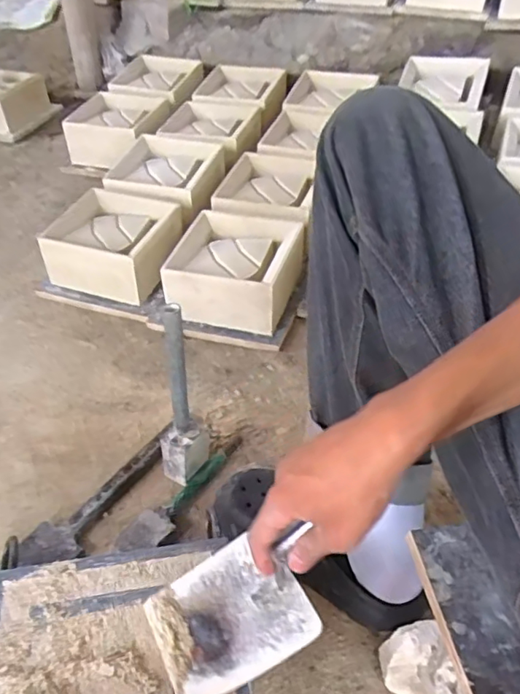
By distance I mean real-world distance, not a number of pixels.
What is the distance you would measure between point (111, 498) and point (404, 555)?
0.380 meters

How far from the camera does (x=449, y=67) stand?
1.636 metres

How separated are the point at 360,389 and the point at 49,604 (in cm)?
36.1

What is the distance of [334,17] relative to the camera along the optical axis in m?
1.810

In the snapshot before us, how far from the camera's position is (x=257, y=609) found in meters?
0.439

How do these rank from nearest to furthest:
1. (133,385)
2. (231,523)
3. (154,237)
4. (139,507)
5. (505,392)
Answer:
(505,392) → (231,523) → (139,507) → (133,385) → (154,237)

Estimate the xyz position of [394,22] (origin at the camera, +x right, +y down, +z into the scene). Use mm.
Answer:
(359, -877, 1745)

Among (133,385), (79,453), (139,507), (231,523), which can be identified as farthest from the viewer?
(133,385)

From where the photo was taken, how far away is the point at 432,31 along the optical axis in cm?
177.5

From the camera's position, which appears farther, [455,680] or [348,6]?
[348,6]

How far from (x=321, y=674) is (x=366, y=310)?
1.297ft

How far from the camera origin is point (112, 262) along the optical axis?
996 millimetres

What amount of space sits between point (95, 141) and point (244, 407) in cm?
87.4

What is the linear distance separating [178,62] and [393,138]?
1.445 meters

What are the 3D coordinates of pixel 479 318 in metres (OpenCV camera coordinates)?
(0.162, -0.016, 0.440)

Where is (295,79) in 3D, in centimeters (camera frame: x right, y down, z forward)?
(8.5, -72.3, 169.8)

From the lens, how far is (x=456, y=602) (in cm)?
46.4

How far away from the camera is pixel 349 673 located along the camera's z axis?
0.574 meters

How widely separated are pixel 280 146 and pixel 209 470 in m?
0.854

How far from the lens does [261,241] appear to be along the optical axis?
1067 millimetres

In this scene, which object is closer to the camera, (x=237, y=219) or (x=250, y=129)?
(x=237, y=219)

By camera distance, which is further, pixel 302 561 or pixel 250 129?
pixel 250 129

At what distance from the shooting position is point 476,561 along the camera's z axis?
493mm
